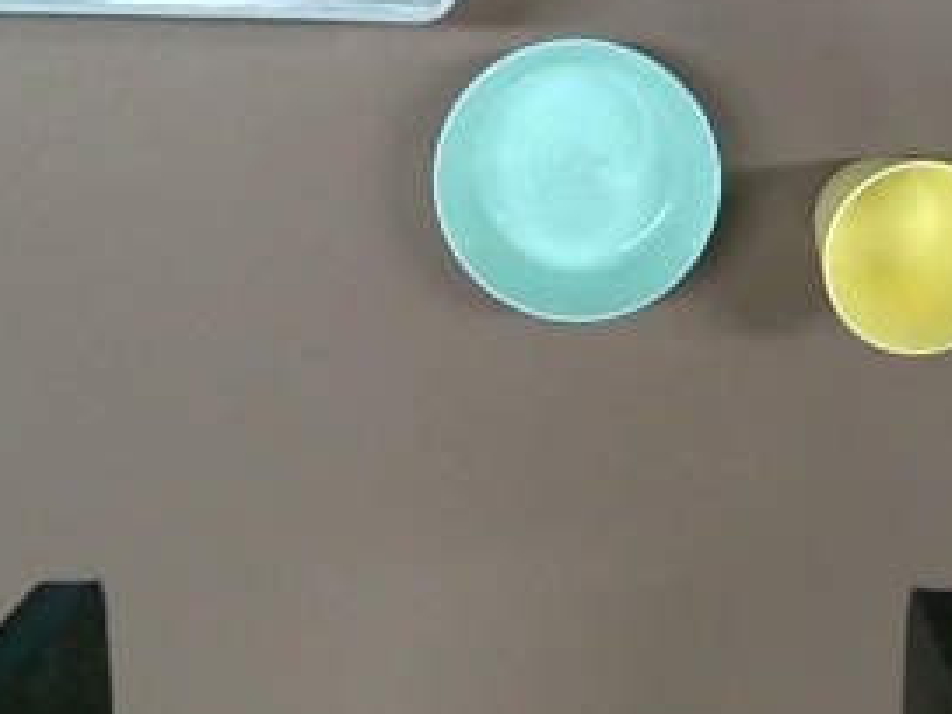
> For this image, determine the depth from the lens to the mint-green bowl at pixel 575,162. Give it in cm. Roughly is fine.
61
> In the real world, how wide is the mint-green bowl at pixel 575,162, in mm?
124
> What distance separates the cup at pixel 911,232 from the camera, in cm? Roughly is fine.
58
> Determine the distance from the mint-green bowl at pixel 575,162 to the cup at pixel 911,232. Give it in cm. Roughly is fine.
15
